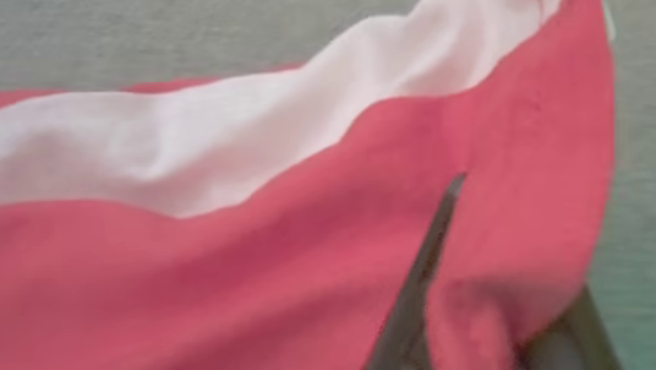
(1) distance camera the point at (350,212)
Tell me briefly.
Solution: 134 mm from the camera.
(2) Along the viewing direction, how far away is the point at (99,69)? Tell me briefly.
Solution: The camera is 197 mm from the point at (99,69).
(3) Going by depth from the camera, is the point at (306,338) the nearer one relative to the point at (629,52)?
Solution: yes
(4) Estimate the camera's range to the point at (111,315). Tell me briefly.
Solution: I'd estimate 144 mm.
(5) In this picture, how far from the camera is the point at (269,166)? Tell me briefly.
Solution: Close to 149 mm.
